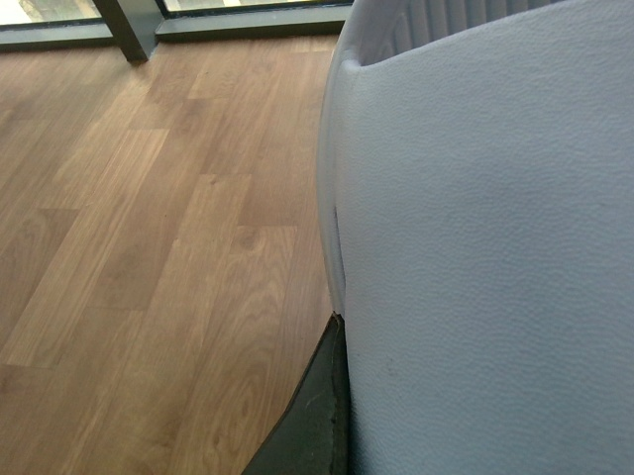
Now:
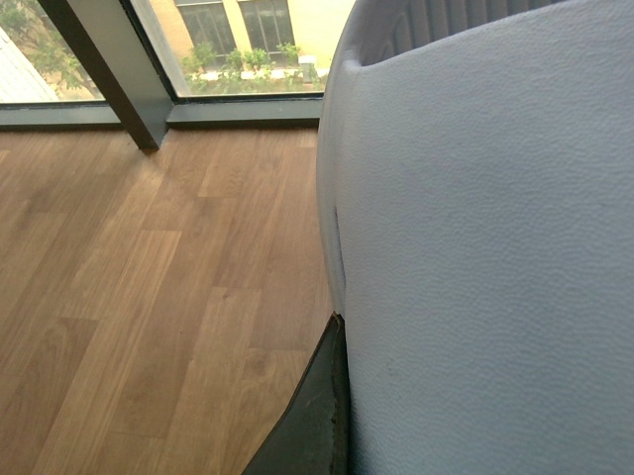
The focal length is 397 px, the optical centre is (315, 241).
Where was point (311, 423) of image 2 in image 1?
on the gripper
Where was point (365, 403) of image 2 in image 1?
on the gripper
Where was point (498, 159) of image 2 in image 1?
moved
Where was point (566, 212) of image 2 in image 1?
moved
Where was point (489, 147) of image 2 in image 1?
moved
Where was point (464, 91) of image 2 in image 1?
moved
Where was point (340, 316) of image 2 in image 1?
on the gripper
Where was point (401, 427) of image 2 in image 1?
on the gripper
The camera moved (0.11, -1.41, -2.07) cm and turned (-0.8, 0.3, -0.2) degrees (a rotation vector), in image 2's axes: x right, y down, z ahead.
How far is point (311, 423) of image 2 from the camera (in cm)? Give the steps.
Same point in image 1: it moves with the camera, so can't triangulate
Depth: about 6.3 cm
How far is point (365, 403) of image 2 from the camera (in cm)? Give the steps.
Same point in image 1: it moves with the camera, so can't triangulate
Depth: about 7.1 cm
